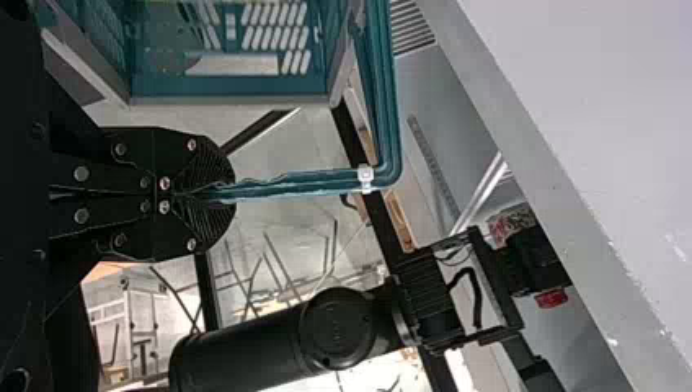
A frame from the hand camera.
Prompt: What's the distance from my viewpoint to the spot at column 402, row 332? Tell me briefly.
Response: Its depth is about 384 mm.

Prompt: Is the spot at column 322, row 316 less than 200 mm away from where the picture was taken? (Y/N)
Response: N.

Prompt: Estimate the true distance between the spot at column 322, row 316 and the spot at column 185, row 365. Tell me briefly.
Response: They're about 152 mm apart.

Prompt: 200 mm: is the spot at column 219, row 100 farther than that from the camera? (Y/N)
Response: Y.

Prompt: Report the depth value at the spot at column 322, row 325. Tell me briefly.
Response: 353 mm or so.

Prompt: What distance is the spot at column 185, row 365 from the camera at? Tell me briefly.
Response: Somewhere near 363 mm.

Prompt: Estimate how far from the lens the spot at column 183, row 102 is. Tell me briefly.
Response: About 343 mm from the camera.

